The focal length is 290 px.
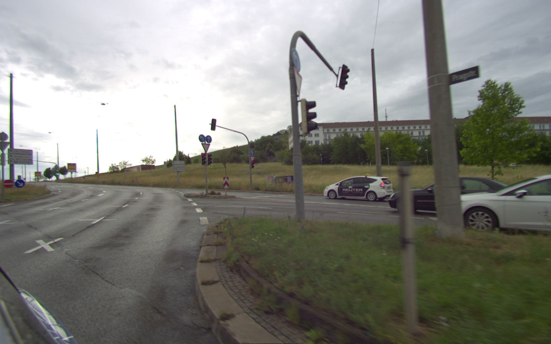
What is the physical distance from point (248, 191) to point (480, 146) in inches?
774

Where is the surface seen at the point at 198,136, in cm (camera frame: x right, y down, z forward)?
(-535, -245, 2105)

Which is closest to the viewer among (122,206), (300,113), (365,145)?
(300,113)

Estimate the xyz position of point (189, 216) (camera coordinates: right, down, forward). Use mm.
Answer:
(-3277, 1778, 11533)

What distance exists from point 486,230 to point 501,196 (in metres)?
2.15

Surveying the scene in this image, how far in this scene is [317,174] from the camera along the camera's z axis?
4906 cm

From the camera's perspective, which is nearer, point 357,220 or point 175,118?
point 357,220

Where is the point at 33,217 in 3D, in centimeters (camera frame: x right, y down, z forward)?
(-1059, 201, 1277)

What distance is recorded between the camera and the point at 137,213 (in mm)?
13753

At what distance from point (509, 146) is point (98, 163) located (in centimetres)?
7113

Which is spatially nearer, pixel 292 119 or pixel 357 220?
pixel 292 119

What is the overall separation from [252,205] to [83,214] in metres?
8.35

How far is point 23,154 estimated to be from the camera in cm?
2952

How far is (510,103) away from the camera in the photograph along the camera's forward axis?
19.4 meters

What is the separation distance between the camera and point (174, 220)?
1067cm

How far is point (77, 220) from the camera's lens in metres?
11.4

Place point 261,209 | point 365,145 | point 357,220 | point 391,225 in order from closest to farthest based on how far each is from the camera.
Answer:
point 391,225 → point 357,220 → point 261,209 → point 365,145

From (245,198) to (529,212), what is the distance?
63.3 feet

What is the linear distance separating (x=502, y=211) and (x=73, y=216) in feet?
50.7

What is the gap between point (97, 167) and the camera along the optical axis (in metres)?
64.2

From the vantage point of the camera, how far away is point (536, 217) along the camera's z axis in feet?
20.2

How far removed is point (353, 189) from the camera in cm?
1877

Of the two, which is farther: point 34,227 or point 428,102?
point 34,227
